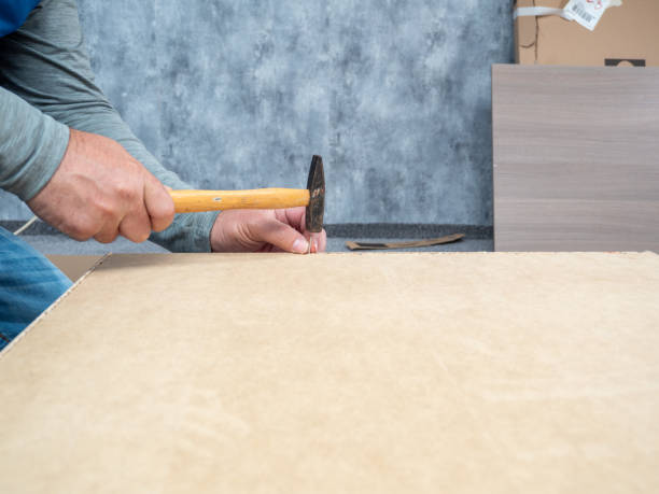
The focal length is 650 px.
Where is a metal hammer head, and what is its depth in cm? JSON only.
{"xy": [316, 196], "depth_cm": 84.9}
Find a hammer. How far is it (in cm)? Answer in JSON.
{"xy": [262, 198], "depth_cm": 81.5}
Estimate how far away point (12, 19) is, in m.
0.86
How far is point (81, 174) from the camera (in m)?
0.72
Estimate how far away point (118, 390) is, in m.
0.50
